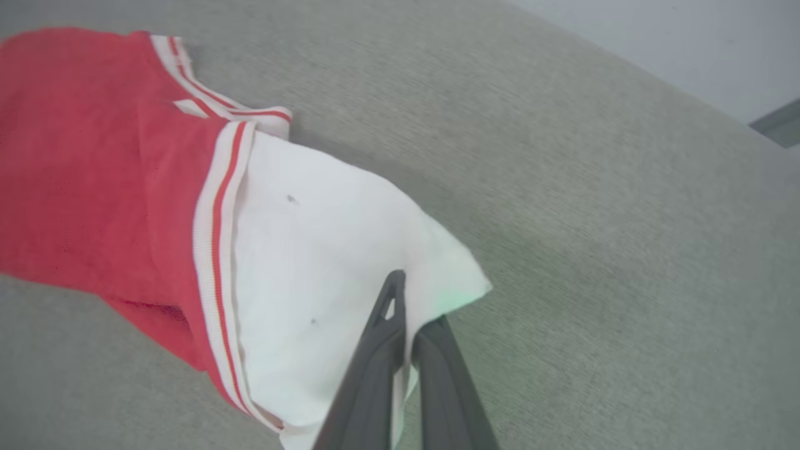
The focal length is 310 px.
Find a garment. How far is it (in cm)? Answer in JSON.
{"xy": [234, 238], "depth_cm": 13.7}
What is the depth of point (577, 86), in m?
0.222
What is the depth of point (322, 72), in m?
0.213
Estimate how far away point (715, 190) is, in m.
0.210
